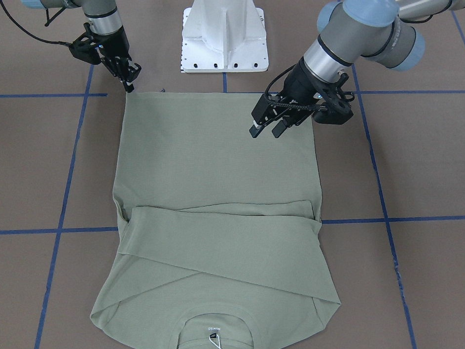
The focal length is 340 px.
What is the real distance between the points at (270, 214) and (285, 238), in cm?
6.7
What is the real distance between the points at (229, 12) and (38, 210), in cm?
70.3
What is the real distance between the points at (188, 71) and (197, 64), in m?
0.034
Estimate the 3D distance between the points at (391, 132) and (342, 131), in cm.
13.9
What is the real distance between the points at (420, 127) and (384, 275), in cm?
44.9
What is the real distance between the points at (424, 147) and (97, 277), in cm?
91.0
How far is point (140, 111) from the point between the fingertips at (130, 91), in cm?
7.2
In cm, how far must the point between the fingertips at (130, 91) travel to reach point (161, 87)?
8.7
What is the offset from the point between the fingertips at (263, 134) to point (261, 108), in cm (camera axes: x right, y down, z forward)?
-0.7, -3.6, -9.2
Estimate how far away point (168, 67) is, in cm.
102.4
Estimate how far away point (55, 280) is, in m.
0.760
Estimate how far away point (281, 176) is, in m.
0.892
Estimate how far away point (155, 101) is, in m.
0.969
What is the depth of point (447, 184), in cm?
90.8
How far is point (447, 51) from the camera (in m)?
1.118
